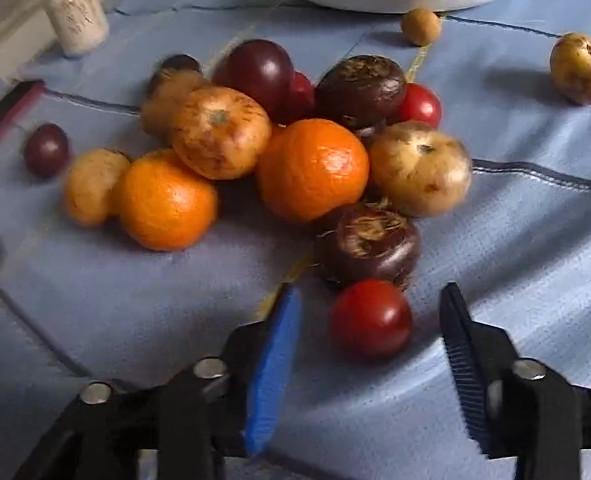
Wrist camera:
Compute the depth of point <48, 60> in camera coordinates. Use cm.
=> Close to 40.6 centimeters.
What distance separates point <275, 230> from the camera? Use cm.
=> About 17.5 centimeters from the camera.
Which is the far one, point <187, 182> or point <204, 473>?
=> The farther one is point <187, 182>.
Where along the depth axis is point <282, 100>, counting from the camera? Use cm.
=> 17.8 centimeters, roughly.
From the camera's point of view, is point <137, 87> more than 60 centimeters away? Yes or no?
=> no
